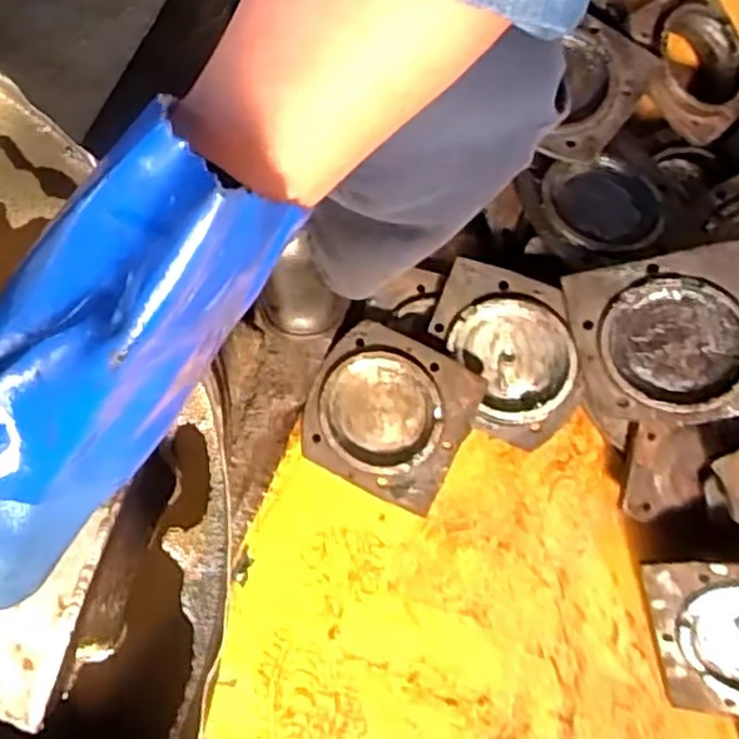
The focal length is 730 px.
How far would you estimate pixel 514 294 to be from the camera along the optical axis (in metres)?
0.77

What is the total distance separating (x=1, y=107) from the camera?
386 millimetres

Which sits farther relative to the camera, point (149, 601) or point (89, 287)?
point (149, 601)

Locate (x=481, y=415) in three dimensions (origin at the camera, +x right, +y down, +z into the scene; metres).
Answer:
(0.104, 0.037, 0.815)

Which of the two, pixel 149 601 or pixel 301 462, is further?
pixel 301 462

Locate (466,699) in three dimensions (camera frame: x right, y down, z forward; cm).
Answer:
(8.2, 32.0, 87.1)

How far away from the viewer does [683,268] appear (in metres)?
0.77

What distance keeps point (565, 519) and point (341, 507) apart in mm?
248

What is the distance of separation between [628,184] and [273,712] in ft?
2.16

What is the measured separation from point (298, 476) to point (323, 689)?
0.684 feet

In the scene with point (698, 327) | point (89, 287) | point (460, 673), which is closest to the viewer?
point (89, 287)

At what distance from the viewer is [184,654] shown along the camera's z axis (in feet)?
1.43

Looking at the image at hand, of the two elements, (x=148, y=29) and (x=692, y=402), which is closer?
(x=148, y=29)

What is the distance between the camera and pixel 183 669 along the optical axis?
0.44m

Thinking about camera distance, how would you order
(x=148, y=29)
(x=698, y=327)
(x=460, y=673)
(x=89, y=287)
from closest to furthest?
1. (x=89, y=287)
2. (x=148, y=29)
3. (x=698, y=327)
4. (x=460, y=673)

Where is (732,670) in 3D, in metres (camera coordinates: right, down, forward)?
(0.345, 0.284, 0.920)

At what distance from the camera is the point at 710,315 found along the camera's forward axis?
2.547ft

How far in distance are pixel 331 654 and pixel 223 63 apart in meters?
0.71

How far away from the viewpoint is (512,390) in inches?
31.96

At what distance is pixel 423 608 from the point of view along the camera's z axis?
853mm

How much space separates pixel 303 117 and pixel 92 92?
0.57 m

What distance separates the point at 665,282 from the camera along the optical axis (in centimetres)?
76.4

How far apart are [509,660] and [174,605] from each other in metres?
0.53
